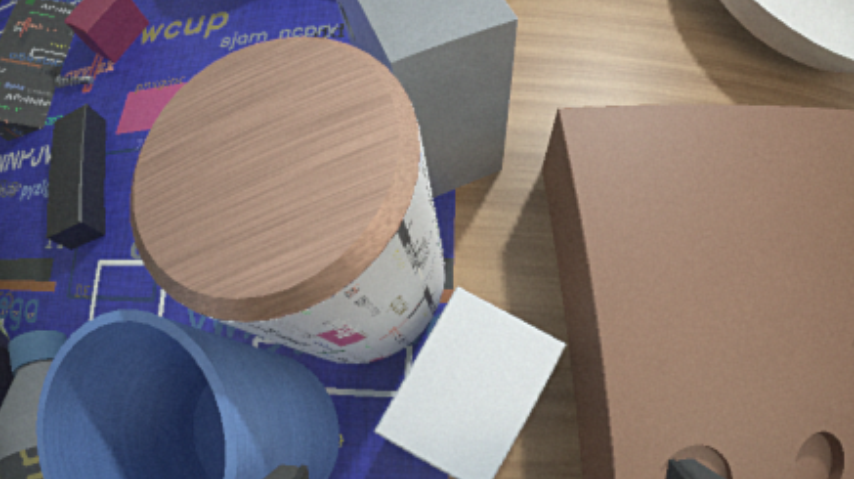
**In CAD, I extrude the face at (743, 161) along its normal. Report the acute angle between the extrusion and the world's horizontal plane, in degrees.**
90 deg

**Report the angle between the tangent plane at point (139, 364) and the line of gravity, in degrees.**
0 deg

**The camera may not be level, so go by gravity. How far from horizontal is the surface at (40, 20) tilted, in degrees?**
44 deg

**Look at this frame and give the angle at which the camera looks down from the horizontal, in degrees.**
71 deg

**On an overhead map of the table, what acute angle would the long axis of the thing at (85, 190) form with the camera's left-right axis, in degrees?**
74 deg

